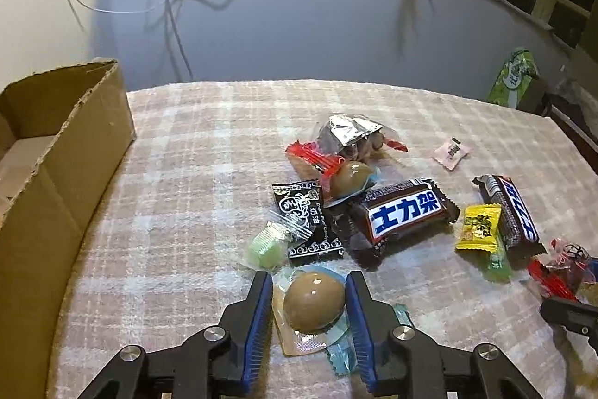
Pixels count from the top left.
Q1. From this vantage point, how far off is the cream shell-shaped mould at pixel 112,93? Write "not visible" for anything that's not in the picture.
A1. not visible

Q2. Locate the yellow candy and estimate the distance from the camera (millimetres). Write "not visible" for anything that's not in the picture.
A2. 479,230, 159 mm

Q3. Find the tablecloth and give the pixel. Write "not visible" for anything that's not in the picture.
A3. 204,158

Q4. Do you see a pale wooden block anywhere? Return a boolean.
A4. False

Q5. Can you see an egg? Return a boolean.
A5. True

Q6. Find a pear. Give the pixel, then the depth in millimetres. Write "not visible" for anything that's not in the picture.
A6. not visible

